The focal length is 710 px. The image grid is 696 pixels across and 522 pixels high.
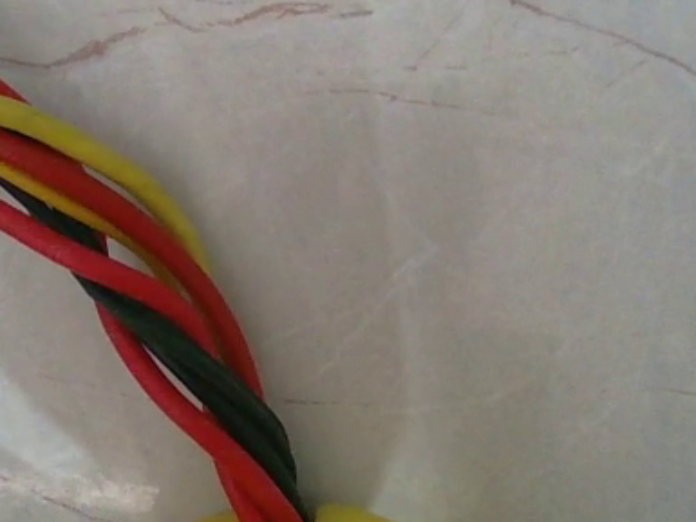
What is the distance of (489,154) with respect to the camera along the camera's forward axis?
8.1 cm

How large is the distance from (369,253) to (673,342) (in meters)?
0.036

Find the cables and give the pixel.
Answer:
(165, 313)

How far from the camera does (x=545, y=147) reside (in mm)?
81

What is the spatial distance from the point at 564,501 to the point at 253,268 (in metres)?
0.046

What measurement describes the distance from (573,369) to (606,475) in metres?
0.014

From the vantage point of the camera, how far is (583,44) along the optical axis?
8.0 centimetres

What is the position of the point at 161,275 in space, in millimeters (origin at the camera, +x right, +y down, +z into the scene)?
(-21, 2, 79)

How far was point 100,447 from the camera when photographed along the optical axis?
0.086 meters

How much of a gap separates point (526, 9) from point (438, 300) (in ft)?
0.109

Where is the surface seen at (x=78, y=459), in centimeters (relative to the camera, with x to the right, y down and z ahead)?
(-3.4, 2.5, 8.6)

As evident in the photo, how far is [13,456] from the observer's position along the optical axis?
86 mm

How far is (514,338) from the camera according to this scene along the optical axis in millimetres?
84

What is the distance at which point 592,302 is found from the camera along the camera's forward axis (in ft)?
0.274

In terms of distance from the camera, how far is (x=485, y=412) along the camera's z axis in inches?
3.36
